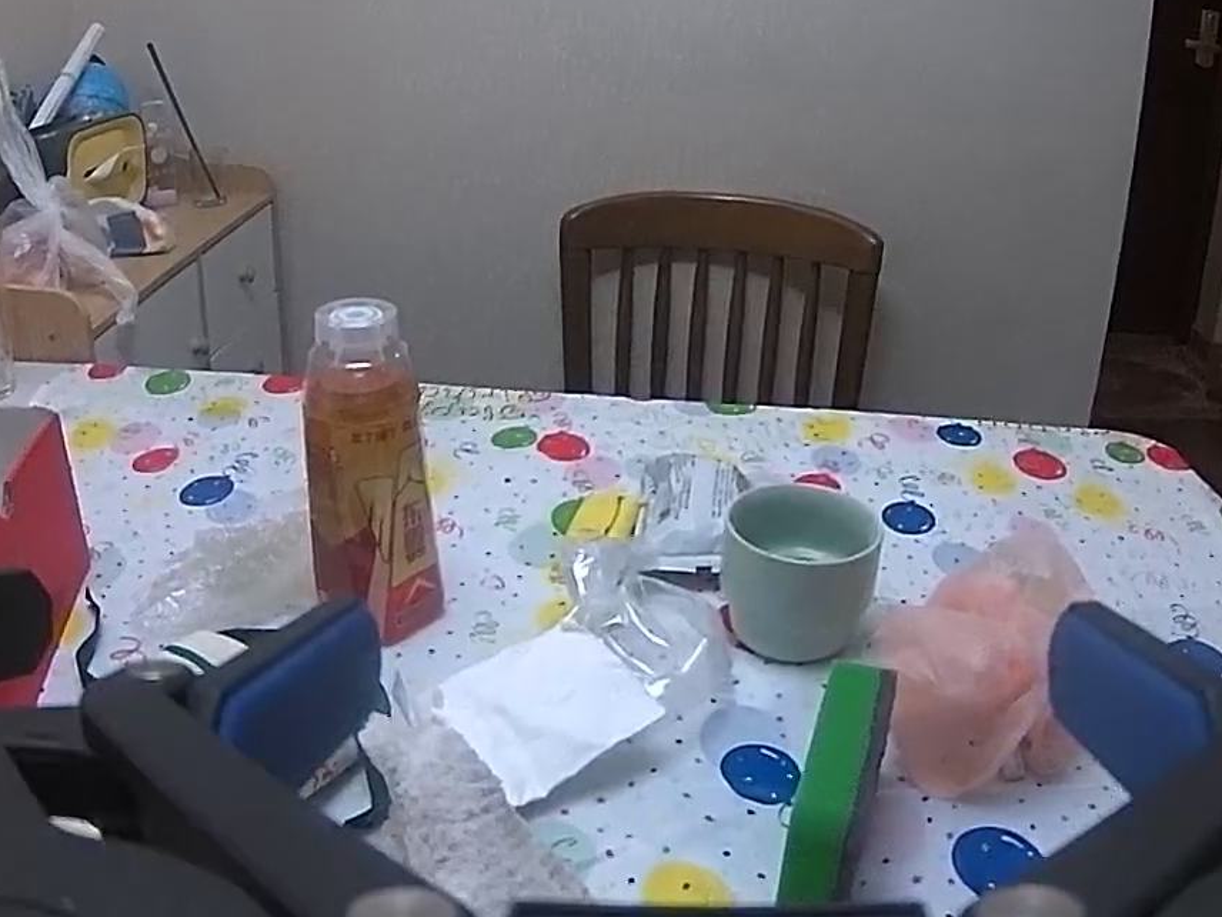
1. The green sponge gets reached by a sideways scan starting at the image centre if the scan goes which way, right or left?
Right.
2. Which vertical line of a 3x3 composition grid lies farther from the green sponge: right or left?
Left.
